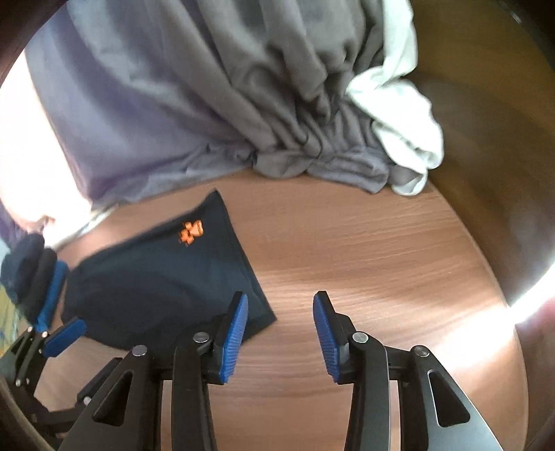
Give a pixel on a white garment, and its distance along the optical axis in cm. (x=399, y=115), 21.8 centimetres
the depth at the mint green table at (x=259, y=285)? mint green table not found
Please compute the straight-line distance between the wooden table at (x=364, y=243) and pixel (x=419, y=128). around 17.8 centimetres
